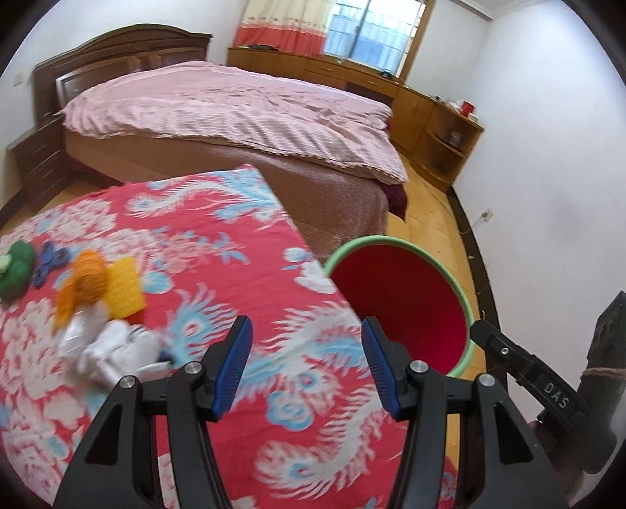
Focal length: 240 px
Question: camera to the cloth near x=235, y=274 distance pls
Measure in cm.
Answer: 23.8

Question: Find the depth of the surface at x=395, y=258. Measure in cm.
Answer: 38.6

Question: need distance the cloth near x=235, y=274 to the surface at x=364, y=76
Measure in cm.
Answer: 296.1

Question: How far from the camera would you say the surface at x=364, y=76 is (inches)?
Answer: 85.1

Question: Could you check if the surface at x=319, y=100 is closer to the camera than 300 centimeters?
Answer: Yes.

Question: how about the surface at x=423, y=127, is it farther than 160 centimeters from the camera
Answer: Yes.

